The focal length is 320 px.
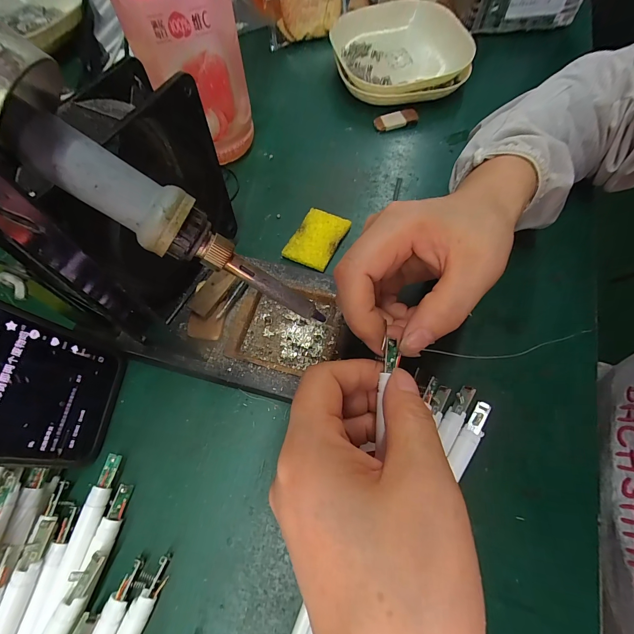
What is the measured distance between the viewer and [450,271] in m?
0.16

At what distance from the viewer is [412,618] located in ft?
0.28

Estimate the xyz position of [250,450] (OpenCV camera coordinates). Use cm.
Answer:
(-4.4, 8.8, 20.5)

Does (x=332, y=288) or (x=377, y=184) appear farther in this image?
(x=377, y=184)

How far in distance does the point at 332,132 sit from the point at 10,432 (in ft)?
1.19

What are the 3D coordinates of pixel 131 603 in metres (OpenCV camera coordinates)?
(-0.100, 0.154, 0.164)

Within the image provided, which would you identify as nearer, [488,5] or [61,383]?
[61,383]

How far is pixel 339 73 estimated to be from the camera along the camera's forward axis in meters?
0.36

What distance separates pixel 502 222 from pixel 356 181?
17.2 cm

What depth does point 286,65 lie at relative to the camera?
15.73 inches

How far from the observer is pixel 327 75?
15.11 inches

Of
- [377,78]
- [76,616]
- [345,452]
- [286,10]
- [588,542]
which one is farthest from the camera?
[286,10]

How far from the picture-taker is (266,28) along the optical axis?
423mm

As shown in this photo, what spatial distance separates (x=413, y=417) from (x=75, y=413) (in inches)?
7.81

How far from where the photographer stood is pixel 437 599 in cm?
8.8

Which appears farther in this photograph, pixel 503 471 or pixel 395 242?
pixel 503 471

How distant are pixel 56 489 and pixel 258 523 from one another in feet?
0.41

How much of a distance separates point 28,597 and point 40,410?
9.5 centimetres

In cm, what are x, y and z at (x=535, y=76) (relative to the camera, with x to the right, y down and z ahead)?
(30.2, -33.2, 46.5)

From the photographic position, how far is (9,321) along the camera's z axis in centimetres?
16.4

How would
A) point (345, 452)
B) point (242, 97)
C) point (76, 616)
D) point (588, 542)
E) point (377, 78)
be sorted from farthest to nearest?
point (377, 78), point (242, 97), point (588, 542), point (76, 616), point (345, 452)

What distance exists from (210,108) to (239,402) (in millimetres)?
240

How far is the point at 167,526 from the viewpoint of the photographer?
187mm
